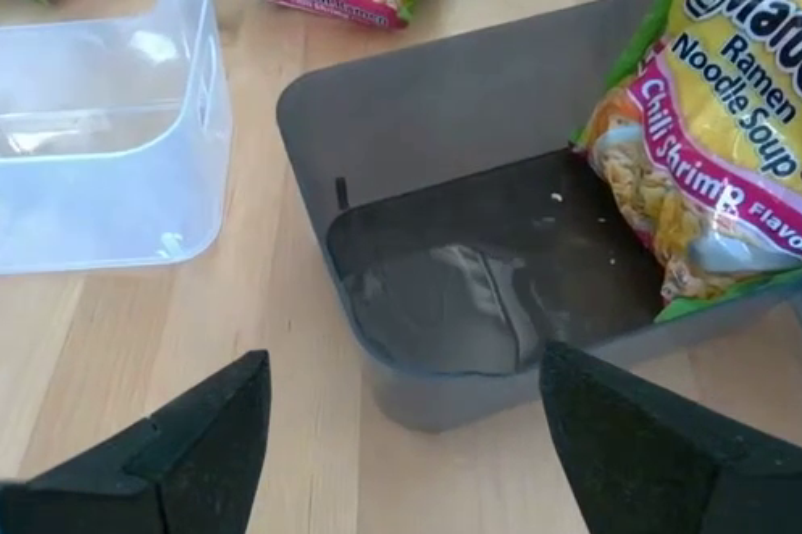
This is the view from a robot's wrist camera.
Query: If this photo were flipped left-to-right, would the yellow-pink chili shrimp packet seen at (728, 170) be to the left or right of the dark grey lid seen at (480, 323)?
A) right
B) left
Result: B)
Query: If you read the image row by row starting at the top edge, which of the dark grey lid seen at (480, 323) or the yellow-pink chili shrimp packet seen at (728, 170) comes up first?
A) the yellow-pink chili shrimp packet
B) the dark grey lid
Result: A)
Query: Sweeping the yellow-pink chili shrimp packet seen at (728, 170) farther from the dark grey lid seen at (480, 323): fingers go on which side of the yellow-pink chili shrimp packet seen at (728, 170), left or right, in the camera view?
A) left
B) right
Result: A)
